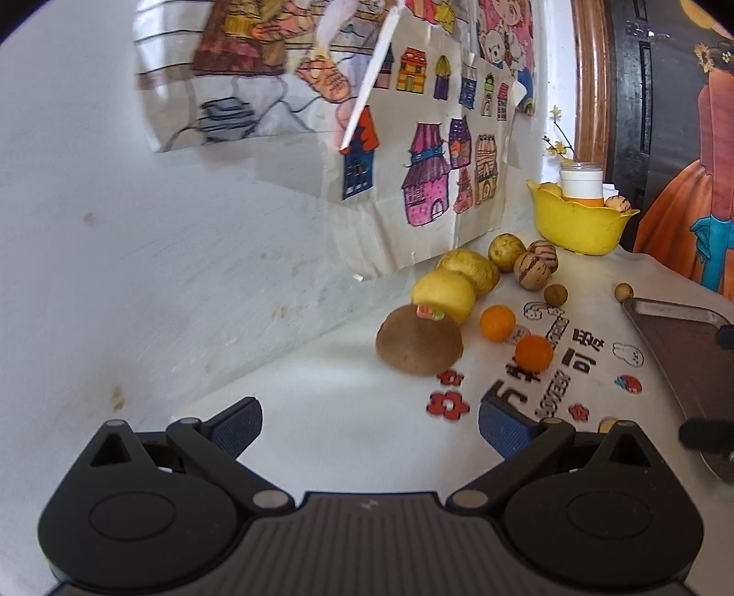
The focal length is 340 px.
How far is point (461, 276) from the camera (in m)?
0.313
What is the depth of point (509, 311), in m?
0.295
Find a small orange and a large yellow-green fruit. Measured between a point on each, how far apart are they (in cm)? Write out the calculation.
Small orange: at (498, 321), depth ≈ 28.9 cm
Large yellow-green fruit: at (464, 262), depth ≈ 34.4 cm
Difference across the image ≈ 6.4 cm
Depth difference = 34.4 − 28.9 = 5.5 cm
Total distance = √(difference across the image² + depth difference²) = √(6.4² + 5.5²) = 8.4 cm
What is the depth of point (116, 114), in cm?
12.4
